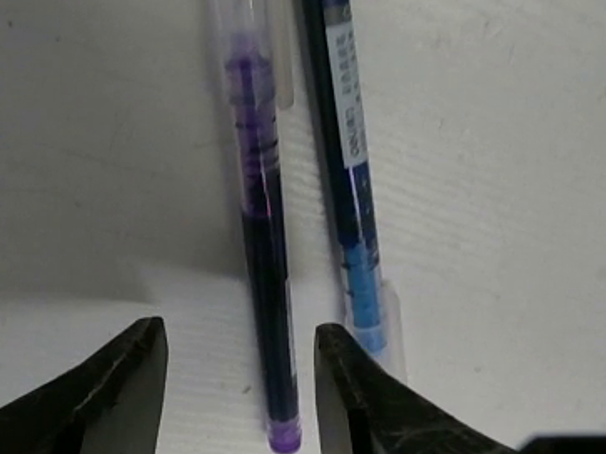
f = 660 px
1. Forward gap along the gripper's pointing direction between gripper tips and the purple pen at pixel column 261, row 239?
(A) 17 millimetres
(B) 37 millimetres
A
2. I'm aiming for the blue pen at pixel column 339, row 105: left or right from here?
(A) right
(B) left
A
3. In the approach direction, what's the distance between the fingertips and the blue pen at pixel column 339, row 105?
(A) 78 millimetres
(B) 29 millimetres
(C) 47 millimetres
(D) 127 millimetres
B
